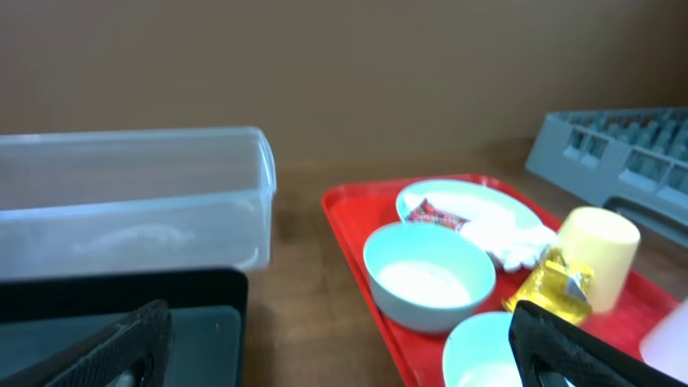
Input: Work out how far left or right the yellow wrapper is from the claw. Tell me briefly.
Output: Probably 19.5cm to the right.
Input: Left or right: where is the yellow cup relative to the jaws? Tell me briefly.
Output: I'd say right.
Input: Looking down the gripper's axis, how far ahead of the tips is the yellow cup? Tell me briefly.
Output: Still 19.8cm.
